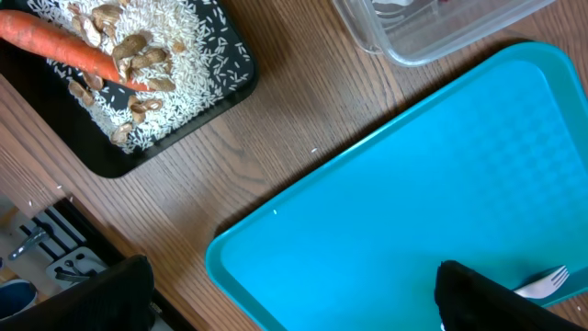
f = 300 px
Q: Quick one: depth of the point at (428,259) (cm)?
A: Its depth is about 34.9 cm.
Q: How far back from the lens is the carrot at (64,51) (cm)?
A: I'd estimate 25.3 cm.
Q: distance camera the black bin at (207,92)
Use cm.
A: Somewhere near 28.3 cm.
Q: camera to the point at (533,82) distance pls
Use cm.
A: It's roughly 27.5 cm from the lens.
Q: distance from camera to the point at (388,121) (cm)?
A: Close to 28.8 cm.
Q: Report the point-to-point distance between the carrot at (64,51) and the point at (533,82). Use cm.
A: About 42.1 cm.
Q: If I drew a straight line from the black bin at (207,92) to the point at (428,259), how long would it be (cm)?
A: approx 30.7 cm
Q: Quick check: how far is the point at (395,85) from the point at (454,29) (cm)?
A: The distance is about 6.7 cm.
